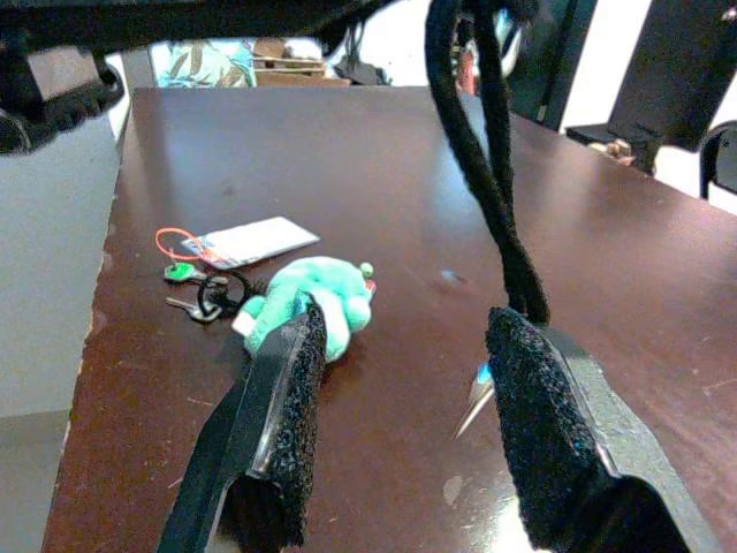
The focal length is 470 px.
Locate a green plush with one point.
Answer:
(317,297)

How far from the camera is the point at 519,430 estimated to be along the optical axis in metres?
0.09

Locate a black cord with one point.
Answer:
[489, 196]

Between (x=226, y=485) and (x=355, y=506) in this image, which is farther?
(x=355, y=506)

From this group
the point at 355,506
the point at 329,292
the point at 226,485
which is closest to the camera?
the point at 226,485

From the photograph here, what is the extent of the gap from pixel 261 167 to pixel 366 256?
0.24 meters

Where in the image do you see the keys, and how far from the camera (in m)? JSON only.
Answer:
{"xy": [197, 302], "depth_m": 0.341}

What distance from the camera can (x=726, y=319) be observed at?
1.192 ft

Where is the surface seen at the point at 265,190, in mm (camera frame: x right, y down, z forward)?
(-113, -90, 519)

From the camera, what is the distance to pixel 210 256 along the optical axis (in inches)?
15.11

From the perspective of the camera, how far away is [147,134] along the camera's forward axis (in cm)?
65.4

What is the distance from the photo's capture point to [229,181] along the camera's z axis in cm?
53.5

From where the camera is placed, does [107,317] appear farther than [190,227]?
No

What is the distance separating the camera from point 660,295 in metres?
0.39

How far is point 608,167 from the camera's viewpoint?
66.8cm

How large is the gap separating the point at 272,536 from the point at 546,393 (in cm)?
5.0

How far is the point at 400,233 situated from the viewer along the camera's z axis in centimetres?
45.4

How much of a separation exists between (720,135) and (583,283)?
0.78 metres

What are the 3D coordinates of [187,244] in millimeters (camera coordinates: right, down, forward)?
(-154, -23, 398)

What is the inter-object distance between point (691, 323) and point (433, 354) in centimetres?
21.1
